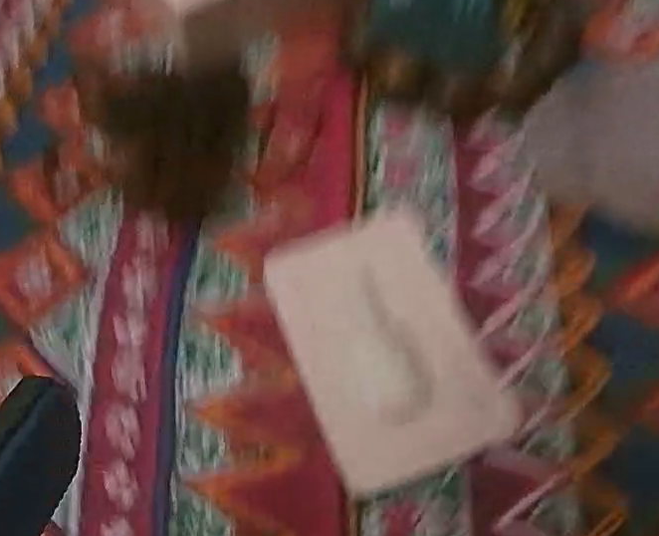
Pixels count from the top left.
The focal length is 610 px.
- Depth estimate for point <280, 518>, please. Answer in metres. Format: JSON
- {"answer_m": 0.181}
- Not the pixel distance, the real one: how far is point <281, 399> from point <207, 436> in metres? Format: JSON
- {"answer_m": 0.027}
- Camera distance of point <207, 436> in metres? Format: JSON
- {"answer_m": 0.196}
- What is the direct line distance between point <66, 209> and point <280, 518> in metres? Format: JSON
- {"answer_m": 0.150}
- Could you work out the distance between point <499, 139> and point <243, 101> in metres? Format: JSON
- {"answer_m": 0.109}
